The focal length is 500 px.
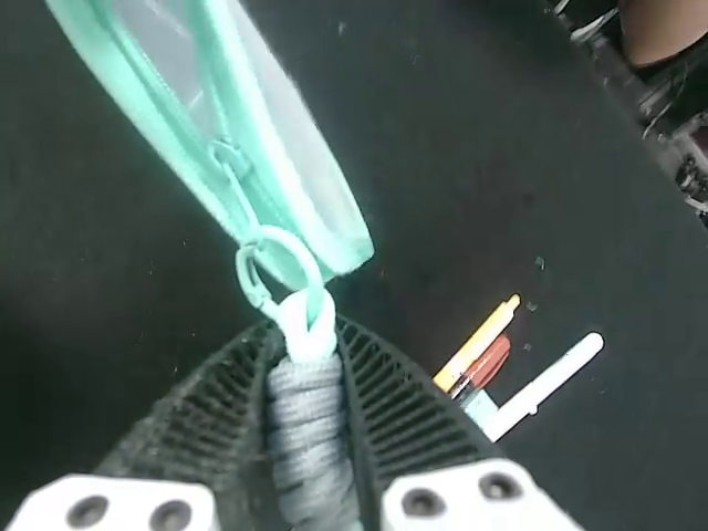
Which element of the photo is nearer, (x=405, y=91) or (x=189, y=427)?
(x=189, y=427)

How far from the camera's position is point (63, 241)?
0.27 m

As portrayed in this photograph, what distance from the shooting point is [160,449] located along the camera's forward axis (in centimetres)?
8.6

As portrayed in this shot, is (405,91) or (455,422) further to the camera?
(405,91)

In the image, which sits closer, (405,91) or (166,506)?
(166,506)

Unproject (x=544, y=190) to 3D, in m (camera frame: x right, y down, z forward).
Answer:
(0.148, -0.051, 0.378)

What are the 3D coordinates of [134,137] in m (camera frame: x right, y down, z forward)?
(-0.126, -0.072, 0.298)

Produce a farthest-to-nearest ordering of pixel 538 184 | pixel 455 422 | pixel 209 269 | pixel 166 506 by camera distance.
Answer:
pixel 538 184 > pixel 209 269 > pixel 455 422 > pixel 166 506

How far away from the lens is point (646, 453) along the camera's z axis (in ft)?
1.14

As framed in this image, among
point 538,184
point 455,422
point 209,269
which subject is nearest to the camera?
point 455,422

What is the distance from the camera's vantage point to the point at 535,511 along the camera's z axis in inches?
2.82

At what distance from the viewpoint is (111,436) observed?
257 mm

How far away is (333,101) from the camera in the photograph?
0.34m

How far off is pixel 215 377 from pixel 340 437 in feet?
0.10

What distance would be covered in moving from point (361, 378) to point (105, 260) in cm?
21.7

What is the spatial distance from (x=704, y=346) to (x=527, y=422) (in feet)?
0.57

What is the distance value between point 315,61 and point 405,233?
0.442 ft

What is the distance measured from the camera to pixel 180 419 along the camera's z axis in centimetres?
9.3

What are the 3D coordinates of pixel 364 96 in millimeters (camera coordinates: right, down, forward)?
(11, -113, 352)

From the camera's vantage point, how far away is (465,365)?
32.3 cm

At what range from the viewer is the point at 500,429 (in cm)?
31.9

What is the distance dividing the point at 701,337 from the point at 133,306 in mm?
407

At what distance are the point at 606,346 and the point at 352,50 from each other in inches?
10.94
